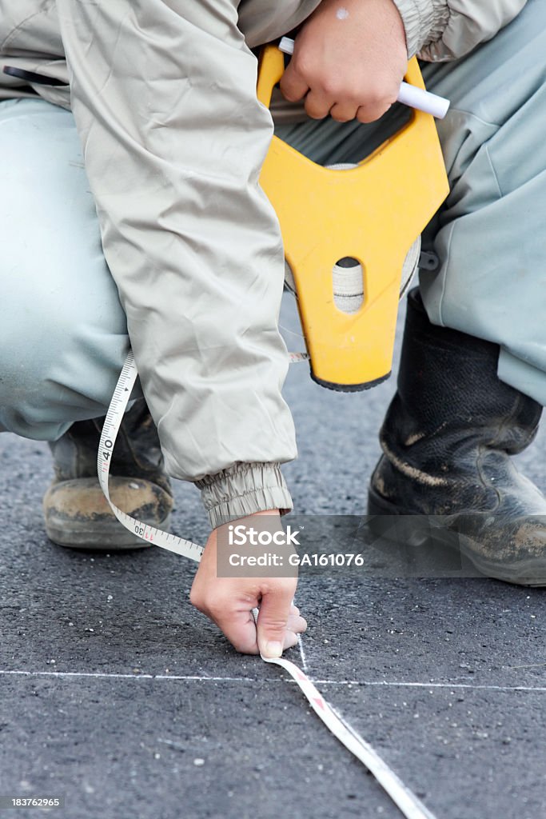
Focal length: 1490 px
Out of pixel (392, 29) and the black leather work boot @ (125, 484), the one further from the camera is the black leather work boot @ (125, 484).
The distance between the lens and the elastic sleeve cuff @ (244, 492) is 122 cm.
In this image, the depth of the yellow tape measure reel @ (355, 233) is roughly 142 cm.
